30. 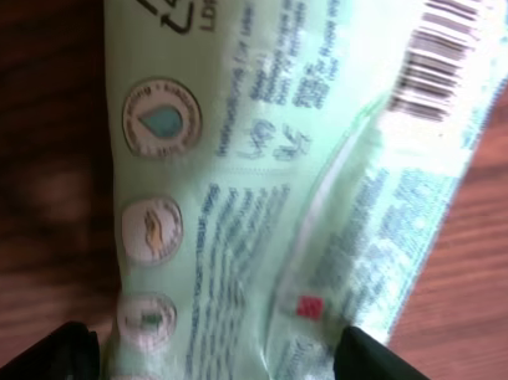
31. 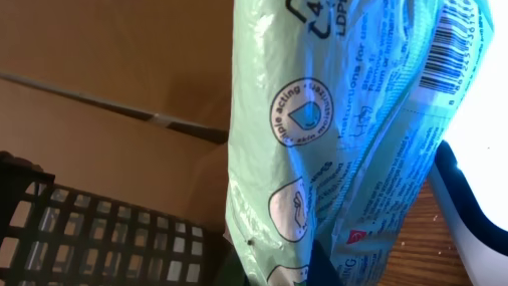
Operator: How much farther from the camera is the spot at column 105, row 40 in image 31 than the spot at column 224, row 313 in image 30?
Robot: 11.9 inches
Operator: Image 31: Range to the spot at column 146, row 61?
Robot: 16.9 inches
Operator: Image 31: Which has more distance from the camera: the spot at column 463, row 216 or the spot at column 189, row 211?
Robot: The spot at column 189, row 211
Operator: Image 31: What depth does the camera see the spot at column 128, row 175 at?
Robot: 32.7 inches
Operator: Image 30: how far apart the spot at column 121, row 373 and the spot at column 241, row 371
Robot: 1.0 inches
